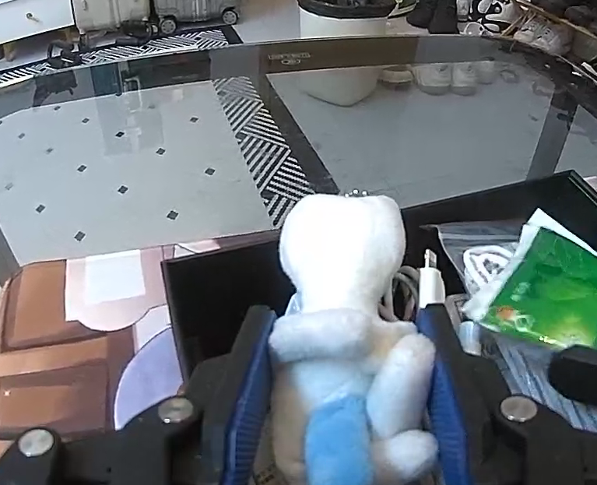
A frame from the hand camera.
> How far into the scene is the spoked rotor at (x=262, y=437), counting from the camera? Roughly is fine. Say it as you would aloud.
Not in frame.
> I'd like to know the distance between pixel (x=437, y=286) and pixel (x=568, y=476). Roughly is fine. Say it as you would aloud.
Nine centimetres.
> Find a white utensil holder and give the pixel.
Not in view.
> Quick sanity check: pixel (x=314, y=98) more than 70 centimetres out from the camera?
No.
